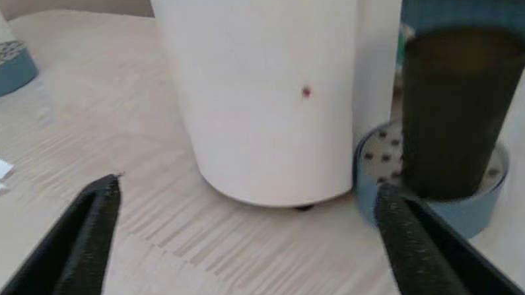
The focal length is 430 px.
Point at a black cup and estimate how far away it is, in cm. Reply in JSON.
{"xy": [464, 60], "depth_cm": 32.4}
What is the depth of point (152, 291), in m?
0.405
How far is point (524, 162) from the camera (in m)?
0.425
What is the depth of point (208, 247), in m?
0.430
